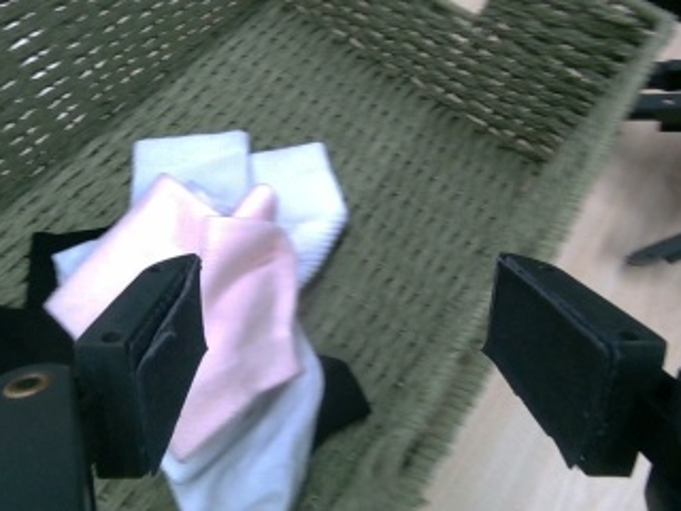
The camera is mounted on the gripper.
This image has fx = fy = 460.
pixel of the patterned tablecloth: Not in view.
depth to the spot at (630, 224): 32.7 centimetres.
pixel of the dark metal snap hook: Not found.
pixel of the white cloth: (305, 203)
sensor-to-spot at (284, 47) distance: 33.9 centimetres.
